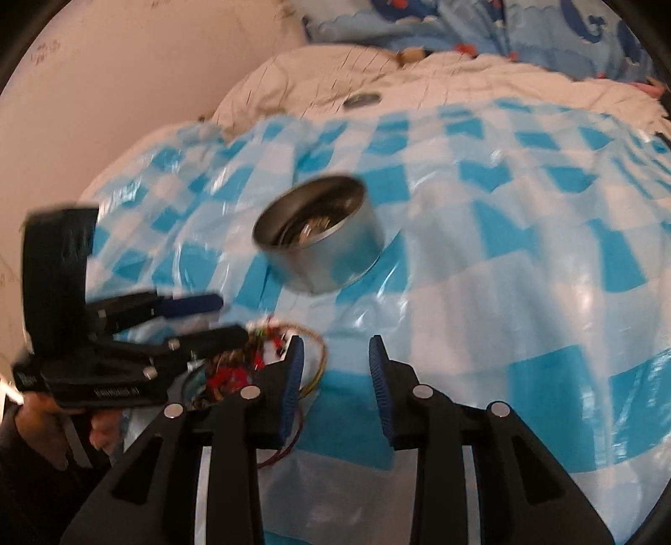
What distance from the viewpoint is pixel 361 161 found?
0.284m

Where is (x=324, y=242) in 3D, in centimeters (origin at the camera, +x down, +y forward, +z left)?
(-2.5, 16.3, 0.8)

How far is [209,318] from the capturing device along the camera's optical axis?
0.216 meters

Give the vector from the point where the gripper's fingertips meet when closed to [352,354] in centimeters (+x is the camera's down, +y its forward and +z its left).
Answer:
(0.8, 2.4, -0.8)

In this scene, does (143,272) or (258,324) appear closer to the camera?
(258,324)

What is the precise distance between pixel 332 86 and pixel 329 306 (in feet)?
2.540

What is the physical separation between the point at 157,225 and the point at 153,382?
38.1 centimetres

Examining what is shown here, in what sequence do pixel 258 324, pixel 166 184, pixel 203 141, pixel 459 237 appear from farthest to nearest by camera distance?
1. pixel 203 141
2. pixel 166 184
3. pixel 258 324
4. pixel 459 237

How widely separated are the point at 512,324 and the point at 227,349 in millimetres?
158

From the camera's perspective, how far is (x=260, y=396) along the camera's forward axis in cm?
7.5

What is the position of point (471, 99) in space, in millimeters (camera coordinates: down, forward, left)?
(-386, 392, -285)

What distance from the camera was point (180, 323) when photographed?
0.220 m

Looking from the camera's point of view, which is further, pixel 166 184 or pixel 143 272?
pixel 166 184

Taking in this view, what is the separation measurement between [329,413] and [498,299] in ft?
0.356

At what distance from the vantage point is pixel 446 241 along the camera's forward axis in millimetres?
150

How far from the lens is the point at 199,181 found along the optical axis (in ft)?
1.421

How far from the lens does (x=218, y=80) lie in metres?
0.702

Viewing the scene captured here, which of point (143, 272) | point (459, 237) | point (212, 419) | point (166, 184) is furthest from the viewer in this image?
point (166, 184)

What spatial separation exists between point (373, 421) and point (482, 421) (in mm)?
66

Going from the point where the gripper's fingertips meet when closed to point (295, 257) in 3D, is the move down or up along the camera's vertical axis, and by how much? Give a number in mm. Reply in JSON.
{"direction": "up", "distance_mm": 52}

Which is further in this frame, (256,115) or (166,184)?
(256,115)

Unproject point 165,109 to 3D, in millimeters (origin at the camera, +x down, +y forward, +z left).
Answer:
(-586, 585, 585)

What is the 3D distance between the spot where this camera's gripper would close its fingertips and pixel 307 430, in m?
0.049

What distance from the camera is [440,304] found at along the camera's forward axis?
0.469 ft

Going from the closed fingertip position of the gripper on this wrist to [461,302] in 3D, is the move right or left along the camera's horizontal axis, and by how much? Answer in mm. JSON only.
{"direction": "right", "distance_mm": 68}

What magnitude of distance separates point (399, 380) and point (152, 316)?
18.5cm

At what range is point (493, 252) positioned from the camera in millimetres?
122
